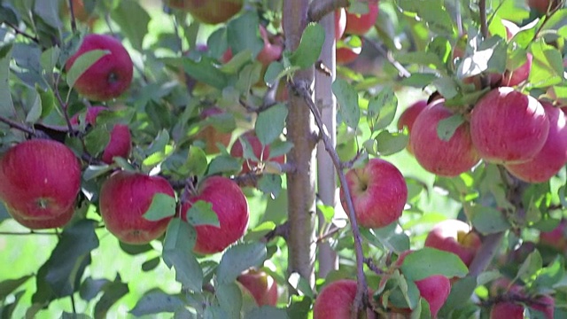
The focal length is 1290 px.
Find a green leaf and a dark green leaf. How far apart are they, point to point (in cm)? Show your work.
Green leaf: at (182, 254), depth ≈ 132.1 cm
Dark green leaf: at (239, 260), depth ≈ 137.1 cm
Offset across the image ≈ 5.8 cm
Depth offset = 137.1 - 132.1 = 5.0 cm
Distance = sqrt(offset across the image^2 + depth offset^2) = sqrt(5.8^2 + 5.0^2) = 7.7 cm
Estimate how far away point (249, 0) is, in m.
1.829
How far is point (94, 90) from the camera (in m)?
1.662
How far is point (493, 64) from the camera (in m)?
1.382
